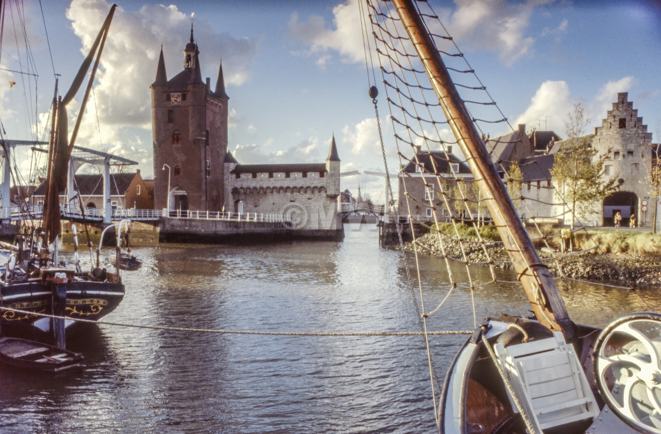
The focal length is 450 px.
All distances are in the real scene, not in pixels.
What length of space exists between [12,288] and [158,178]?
40290mm

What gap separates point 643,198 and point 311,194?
30.6 meters

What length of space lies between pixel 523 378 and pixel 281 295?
11890 millimetres

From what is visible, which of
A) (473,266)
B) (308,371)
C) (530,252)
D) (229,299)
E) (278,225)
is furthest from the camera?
(278,225)

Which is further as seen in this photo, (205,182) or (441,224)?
(205,182)

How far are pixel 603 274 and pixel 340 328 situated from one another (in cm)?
1235

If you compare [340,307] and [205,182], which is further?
[205,182]

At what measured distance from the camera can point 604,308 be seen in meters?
12.2

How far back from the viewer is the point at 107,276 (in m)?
10.9

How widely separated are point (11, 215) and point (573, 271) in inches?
1438

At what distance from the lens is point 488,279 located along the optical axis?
1761 centimetres

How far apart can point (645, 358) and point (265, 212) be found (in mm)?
48161

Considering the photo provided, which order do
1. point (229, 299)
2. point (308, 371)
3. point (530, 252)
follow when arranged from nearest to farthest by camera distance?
point (530, 252)
point (308, 371)
point (229, 299)

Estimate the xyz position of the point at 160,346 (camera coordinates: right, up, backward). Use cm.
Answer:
(-346, -263, -920)

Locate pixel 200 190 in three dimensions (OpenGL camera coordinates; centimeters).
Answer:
(-1322, 274, -4616)

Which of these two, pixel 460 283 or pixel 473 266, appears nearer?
pixel 460 283

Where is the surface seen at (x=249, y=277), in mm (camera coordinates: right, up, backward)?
(-3308, -2484, -18578)

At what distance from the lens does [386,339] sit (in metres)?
9.59

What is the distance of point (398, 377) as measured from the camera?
7609 millimetres

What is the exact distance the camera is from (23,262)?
12.2 m

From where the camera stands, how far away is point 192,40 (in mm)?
48062

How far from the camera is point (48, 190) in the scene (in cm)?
927

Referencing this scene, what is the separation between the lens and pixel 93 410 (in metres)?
6.40
